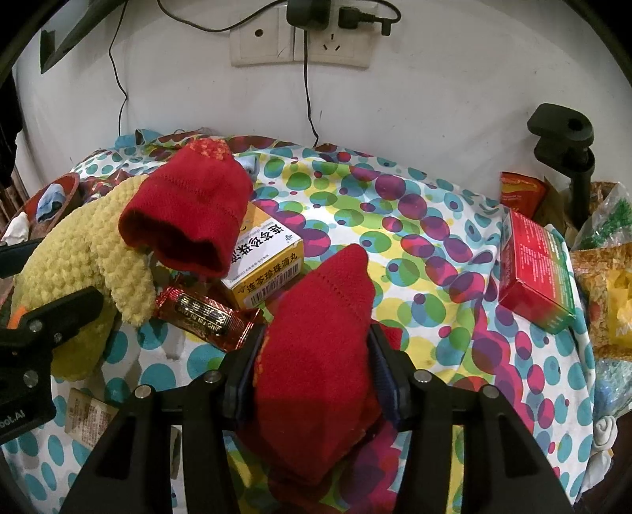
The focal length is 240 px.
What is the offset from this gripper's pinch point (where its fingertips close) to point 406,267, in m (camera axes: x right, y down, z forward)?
(0.067, -0.038, 0.045)

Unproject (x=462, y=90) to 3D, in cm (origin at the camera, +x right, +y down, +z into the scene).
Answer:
(16.4, -19.9, 17.9)

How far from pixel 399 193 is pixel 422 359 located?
15.9 cm

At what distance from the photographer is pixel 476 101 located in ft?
0.593

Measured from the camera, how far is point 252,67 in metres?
0.231

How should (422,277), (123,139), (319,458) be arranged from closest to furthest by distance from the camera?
(319,458), (422,277), (123,139)

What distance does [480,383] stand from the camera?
11.2 centimetres

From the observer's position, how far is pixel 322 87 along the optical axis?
0.770 feet

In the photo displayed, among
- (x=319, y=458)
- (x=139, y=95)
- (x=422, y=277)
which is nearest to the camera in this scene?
(x=319, y=458)

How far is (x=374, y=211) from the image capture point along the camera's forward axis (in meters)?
0.214

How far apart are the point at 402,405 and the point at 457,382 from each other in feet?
0.294

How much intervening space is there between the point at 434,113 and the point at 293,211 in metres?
0.204

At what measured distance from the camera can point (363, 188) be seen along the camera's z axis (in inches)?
9.02

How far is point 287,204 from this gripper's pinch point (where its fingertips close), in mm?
131

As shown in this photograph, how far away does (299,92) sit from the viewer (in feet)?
0.810

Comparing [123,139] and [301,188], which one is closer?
[301,188]

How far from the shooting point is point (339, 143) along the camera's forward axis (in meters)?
0.288

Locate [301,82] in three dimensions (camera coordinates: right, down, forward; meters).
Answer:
(-0.016, -0.229, 0.236)

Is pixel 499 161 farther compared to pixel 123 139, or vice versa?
pixel 123 139

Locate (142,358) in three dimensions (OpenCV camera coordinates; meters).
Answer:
(-0.111, 0.057, 0.121)

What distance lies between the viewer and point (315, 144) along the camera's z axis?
29.5 centimetres

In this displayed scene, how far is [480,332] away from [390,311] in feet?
0.223

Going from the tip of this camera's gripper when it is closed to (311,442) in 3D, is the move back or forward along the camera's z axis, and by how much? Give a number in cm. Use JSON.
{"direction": "back", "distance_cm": 6.8}

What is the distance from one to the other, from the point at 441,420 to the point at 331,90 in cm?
31.5

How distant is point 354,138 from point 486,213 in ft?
0.598

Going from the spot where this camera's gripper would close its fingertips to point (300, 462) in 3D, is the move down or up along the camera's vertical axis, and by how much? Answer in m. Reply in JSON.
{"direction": "down", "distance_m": 0.024}

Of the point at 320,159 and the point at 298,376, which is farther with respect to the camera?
the point at 320,159
